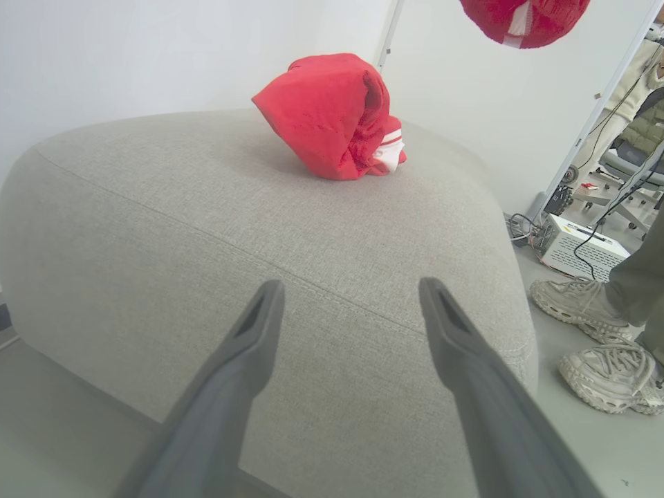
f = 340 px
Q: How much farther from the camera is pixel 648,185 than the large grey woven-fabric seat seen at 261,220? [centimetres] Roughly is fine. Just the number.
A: 138
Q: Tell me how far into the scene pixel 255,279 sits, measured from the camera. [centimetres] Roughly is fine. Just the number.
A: 27
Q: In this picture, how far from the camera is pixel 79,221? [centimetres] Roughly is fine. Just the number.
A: 30
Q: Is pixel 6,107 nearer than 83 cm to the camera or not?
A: yes
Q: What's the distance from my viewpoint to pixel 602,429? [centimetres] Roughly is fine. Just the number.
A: 63
